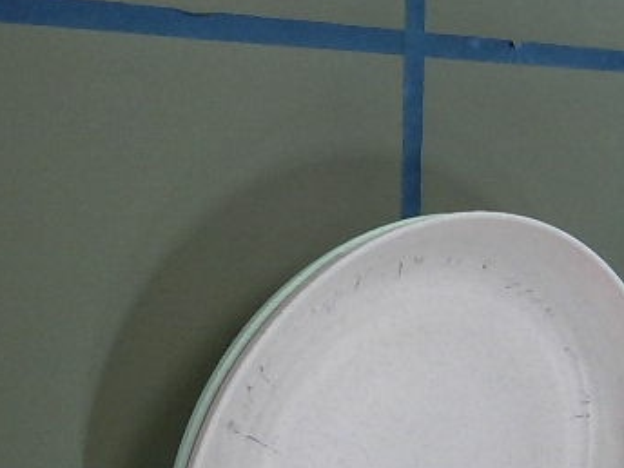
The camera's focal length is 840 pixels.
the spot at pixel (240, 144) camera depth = 12.0 inches
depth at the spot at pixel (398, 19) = 13.1 inches
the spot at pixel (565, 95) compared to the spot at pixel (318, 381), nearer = the spot at pixel (318, 381)
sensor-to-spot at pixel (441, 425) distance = 13.5 inches
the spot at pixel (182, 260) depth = 11.8 inches
